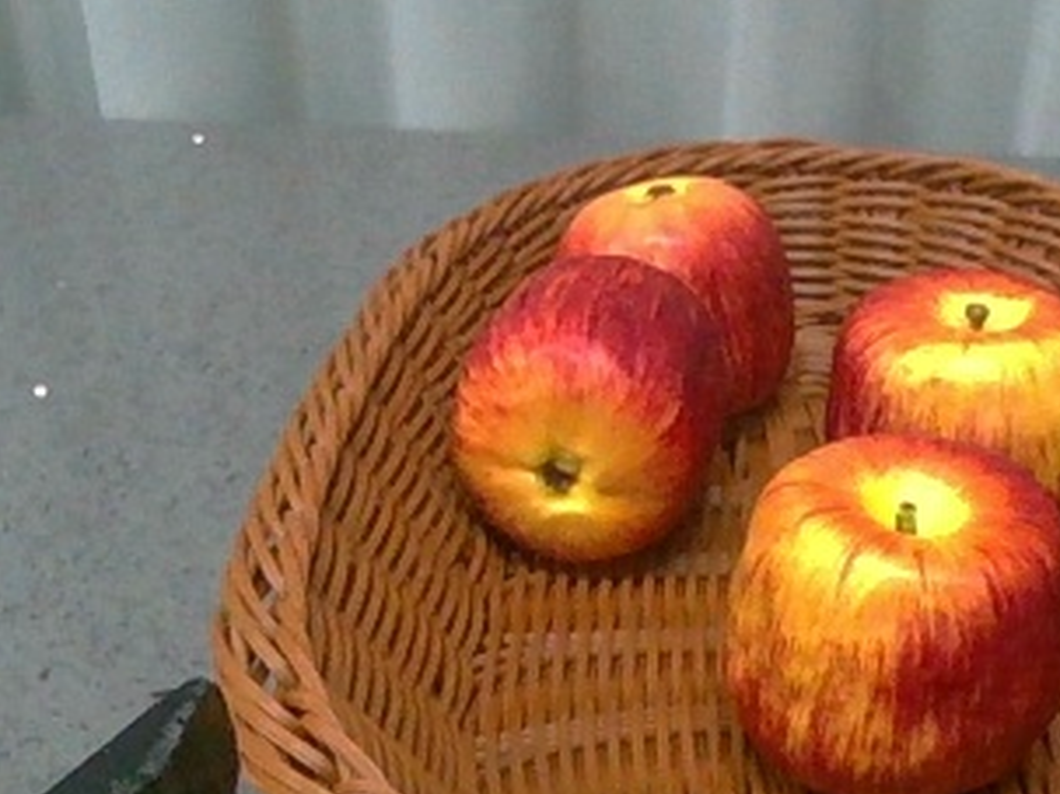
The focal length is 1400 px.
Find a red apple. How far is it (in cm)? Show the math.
Pixel: (694, 229)
Edge pixels: (621, 190), (794, 349)
Size in the image = √((794 - 621)² + (349 - 190)²) = 235 px
Physical size ≈ 6.6 cm
Depth = focal length · physical size / size in the image = 1400 · 6.6 / 235 = 39.3 cm
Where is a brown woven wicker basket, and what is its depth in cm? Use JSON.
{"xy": [495, 736], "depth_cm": 29.7}
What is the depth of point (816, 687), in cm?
25.5
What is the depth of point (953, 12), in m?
0.67
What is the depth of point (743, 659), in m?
0.27
